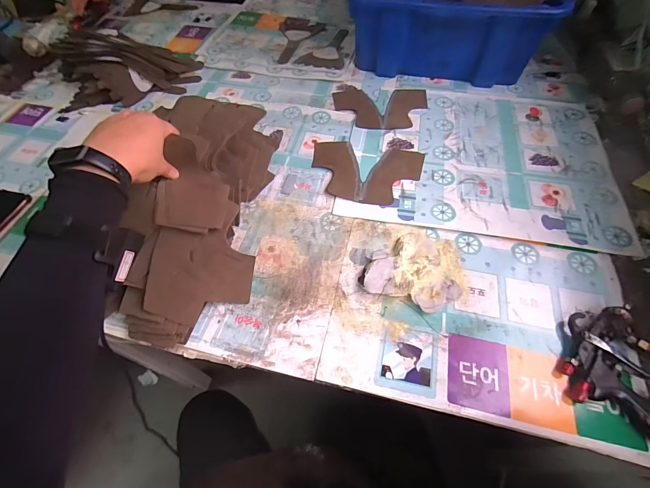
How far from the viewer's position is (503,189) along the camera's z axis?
0.550 m

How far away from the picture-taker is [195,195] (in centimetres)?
43.8

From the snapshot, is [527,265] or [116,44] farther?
[116,44]

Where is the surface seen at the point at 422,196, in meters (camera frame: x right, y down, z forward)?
(0.163, -0.080, 0.549)

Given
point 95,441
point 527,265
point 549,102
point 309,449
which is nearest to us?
point 527,265

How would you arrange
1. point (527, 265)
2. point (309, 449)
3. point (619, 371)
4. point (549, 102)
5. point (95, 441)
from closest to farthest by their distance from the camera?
point (619, 371), point (527, 265), point (309, 449), point (549, 102), point (95, 441)

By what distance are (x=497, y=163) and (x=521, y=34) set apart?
0.296 metres

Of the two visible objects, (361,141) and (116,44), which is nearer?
(361,141)

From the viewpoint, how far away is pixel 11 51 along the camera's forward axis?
765 mm

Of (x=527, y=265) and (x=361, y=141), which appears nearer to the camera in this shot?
(x=527, y=265)

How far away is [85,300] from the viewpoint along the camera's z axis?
288 mm

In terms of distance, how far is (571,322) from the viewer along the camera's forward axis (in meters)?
0.413

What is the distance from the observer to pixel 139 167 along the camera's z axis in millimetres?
341

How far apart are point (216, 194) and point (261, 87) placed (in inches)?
16.76

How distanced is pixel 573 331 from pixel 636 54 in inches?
27.00

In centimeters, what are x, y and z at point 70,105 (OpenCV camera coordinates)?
(-58.2, -31.6, 74.8)

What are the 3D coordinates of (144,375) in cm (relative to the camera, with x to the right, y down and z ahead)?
(-59.7, 43.5, 107.7)

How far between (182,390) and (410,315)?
3.306 ft

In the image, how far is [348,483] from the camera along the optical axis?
0.604 meters

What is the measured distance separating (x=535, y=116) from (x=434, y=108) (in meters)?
0.197

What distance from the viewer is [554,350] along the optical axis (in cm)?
41.3

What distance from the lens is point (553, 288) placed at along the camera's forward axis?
0.452 m

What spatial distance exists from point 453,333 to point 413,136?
1.271ft
